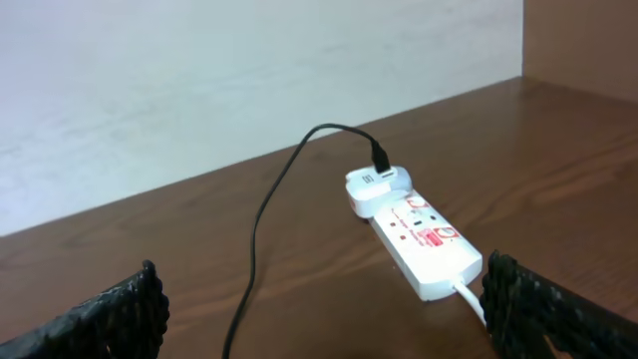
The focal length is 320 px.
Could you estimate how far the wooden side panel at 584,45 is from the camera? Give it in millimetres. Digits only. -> 515
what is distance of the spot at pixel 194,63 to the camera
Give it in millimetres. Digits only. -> 532
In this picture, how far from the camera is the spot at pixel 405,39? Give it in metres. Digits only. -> 0.588
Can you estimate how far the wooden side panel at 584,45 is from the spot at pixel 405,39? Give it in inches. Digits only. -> 11.1
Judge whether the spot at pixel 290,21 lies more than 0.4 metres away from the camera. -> Yes
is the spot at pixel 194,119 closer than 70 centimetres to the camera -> Yes
